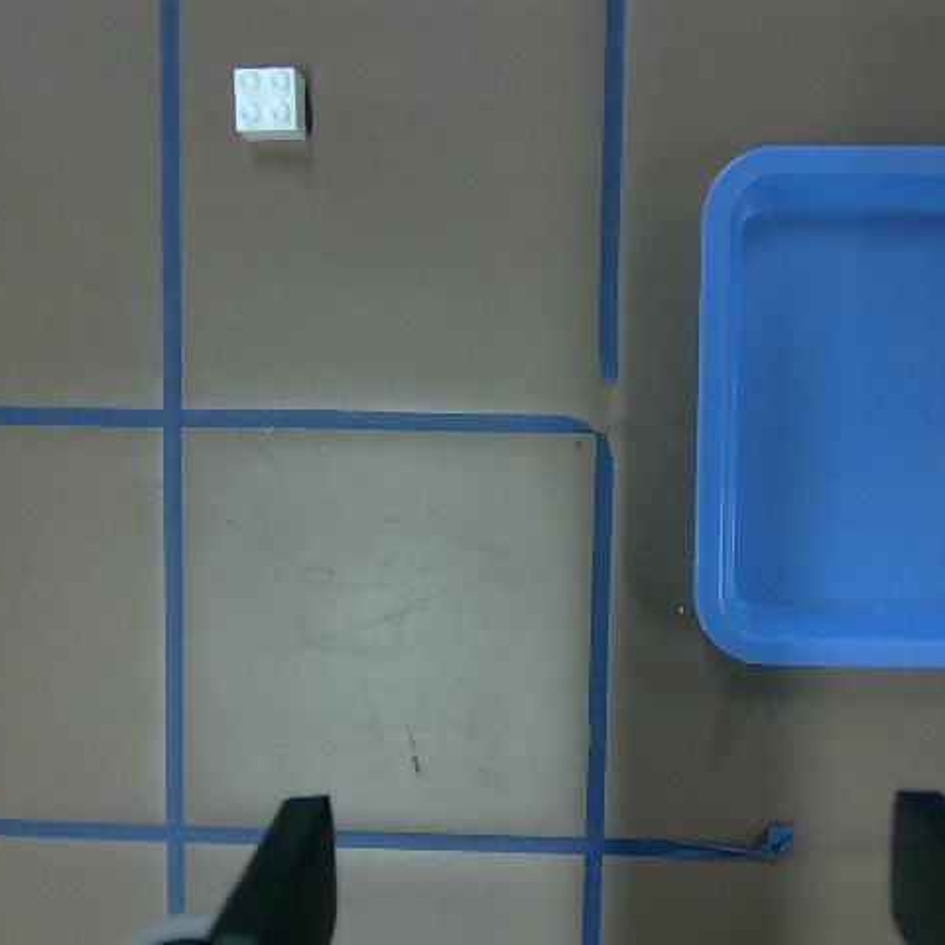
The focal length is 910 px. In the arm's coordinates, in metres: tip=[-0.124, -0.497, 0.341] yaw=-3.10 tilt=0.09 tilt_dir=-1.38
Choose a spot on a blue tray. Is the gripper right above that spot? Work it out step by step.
Blue tray: pixel (938, 329)
Where the gripper would land: (583, 562)
Gap right in the picture ~ 0.193 m
Gap up in the picture ~ 0.124 m
Picture right, in the arm's axes = (cos(yaw), sin(yaw)) = (cos(-3.10), sin(-3.10)) = (-0.999, -0.042)
Picture up, in the arm's axes = (-sin(yaw), cos(yaw)) = (0.042, -0.999)
Move = gap right * picture right + gap up * picture up = 0.193 * (-0.999, -0.042) + 0.124 * (0.042, -0.999) = (-0.188, -0.132) m
Goal = tip + move = (-0.124, -0.497) + (-0.188, -0.132) = (-0.312, -0.629) m
Length of the move = sqrt((-0.188)**2 + (-0.132)**2) = 0.230 m
Lined up (within 0.02 m)? 0.230 >= 0.02, so no
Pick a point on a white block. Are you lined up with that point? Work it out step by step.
White block: pixel (268, 97)
Where the gripper would land: (583, 562)
Gap right in the picture ~ -0.161 m
Gap up in the picture ~ 0.251 m
Picture right, in the arm's axes = (cos(yaw), sin(yaw)) = (cos(-3.10), sin(-3.10)) = (-0.999, -0.042)
Picture up, in the arm's axes = (-sin(yaw), cos(yaw)) = (0.042, -0.999)
Move = gap right * picture right + gap up * picture up = -0.161 * (-0.999, -0.042) + 0.251 * (0.042, -0.999) = (0.171, -0.244) m
Goal = tip + move = (-0.124, -0.497) + (0.171, -0.244) = (0.047, -0.741) m
Length of the move = sqrt(0.171**2 + (-0.244)**2) = 0.298 m
Lined up (within 0.02 m)? 0.298 >= 0.02, so no
